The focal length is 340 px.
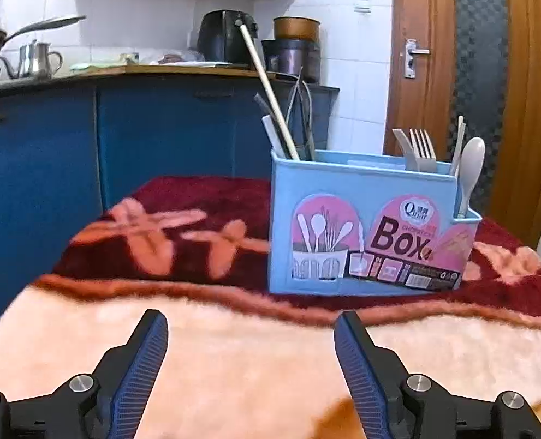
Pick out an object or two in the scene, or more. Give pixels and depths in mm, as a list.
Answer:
- long chopstick [268,89]: 266 mm
- fork [423,144]: 303 mm
- plush blanket [251,401]: 164 mm
- light blue box [370,231]: 249 mm
- wooden door [480,62]: 1138 mm
- white spoon [471,166]: 279 mm

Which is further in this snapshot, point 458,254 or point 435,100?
point 435,100

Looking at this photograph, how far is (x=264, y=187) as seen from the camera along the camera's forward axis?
0.527 meters

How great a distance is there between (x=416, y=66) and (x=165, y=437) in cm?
153.0

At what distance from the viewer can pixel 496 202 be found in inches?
50.68

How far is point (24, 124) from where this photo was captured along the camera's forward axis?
1.591ft

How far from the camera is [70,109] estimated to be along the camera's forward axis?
562mm

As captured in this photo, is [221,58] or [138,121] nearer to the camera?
[138,121]

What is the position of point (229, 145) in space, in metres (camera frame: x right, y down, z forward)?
(-0.128, -0.230, 1.029)

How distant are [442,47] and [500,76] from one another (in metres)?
0.290

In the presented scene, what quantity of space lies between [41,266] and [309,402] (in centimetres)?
65.5

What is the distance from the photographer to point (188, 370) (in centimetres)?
18.0

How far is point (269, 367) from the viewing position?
189 millimetres

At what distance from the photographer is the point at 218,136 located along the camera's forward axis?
972 millimetres

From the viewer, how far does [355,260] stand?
0.845 feet

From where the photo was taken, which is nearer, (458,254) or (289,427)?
(289,427)

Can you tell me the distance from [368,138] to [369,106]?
0.160 metres

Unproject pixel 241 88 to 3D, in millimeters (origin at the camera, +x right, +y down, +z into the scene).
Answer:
(-87, -410, 998)
